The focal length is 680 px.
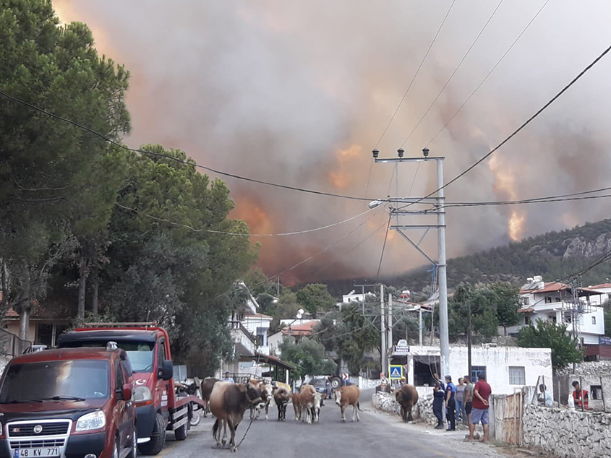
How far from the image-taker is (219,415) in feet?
52.5

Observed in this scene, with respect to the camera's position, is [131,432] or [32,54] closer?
[131,432]

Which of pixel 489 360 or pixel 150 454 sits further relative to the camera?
pixel 489 360

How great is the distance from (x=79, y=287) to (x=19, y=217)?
497 inches

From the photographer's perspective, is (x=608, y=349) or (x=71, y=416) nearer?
(x=71, y=416)

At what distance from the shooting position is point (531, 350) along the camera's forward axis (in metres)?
53.0

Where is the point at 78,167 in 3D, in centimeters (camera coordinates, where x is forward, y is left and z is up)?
(1814, 602, 162)

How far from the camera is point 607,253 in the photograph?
24.2 metres

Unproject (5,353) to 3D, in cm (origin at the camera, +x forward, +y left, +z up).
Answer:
(2302, 1008, -419)

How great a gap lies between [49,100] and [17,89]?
0.79m

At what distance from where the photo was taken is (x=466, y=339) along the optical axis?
69679mm

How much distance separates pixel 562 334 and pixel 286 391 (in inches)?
1911

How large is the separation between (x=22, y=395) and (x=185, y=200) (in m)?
22.4

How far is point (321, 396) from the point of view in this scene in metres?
27.7

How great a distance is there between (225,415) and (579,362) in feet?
193

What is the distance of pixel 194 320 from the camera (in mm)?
37296

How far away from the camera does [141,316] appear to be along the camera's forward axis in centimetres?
3208

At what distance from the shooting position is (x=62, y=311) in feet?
117

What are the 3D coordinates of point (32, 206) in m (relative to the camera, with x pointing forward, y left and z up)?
(18.37, 7.32, 0.61)

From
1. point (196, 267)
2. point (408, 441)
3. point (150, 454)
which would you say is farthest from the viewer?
point (196, 267)

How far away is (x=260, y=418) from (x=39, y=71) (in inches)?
745

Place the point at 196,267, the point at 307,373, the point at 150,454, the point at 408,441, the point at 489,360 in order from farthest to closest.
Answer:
the point at 307,373, the point at 489,360, the point at 196,267, the point at 408,441, the point at 150,454

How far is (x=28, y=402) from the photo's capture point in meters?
10.3
